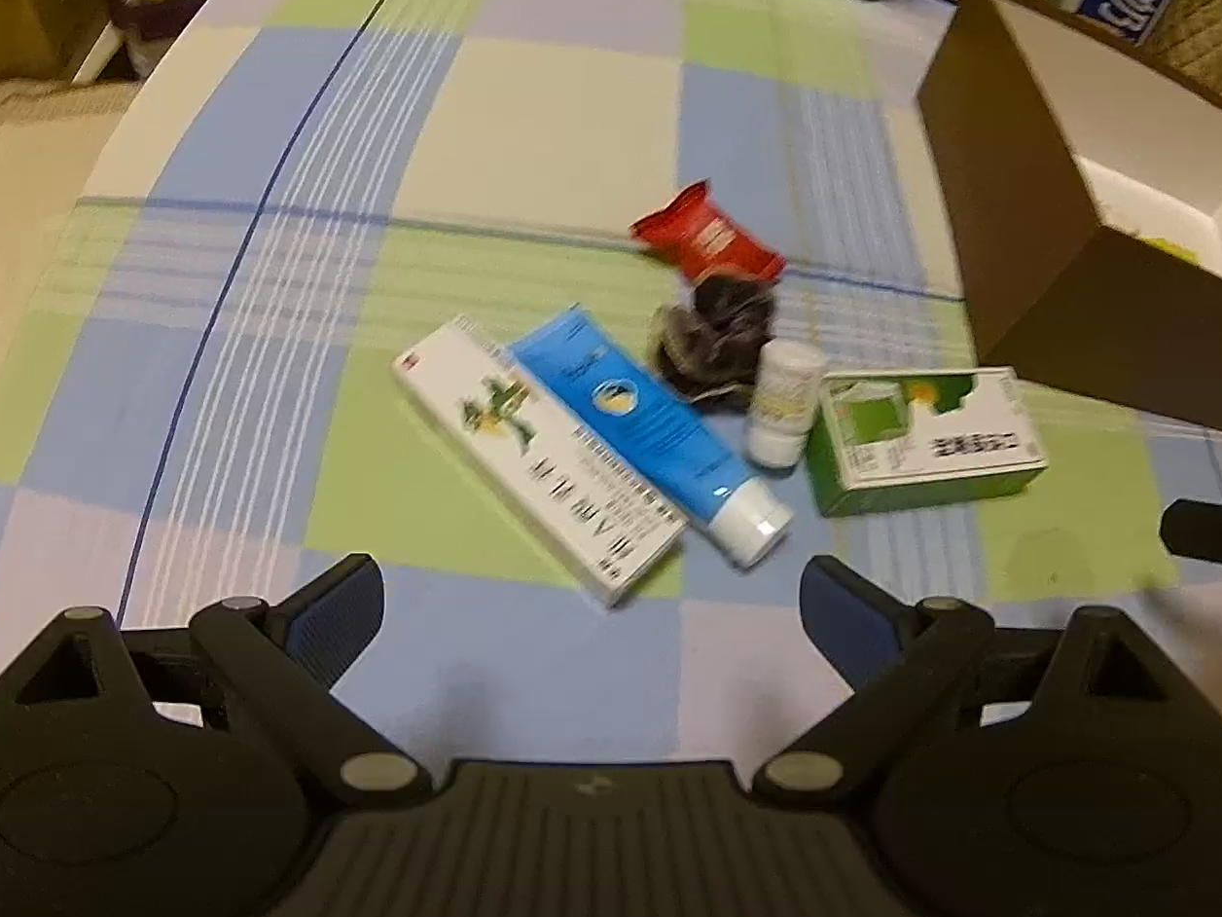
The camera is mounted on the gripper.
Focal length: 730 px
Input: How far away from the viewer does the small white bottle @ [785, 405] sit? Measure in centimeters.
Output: Depth: 28.2 cm.
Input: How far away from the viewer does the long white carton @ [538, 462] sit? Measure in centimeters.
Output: Depth: 26.5 cm.
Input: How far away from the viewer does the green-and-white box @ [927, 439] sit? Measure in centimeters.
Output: Depth: 28.8 cm.
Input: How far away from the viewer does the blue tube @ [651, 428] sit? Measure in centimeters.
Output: Depth: 29.6 cm.
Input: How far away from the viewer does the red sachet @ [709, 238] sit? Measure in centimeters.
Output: Depth: 34.1 cm.
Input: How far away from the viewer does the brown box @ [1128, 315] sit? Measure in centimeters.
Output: Depth: 28.9 cm.
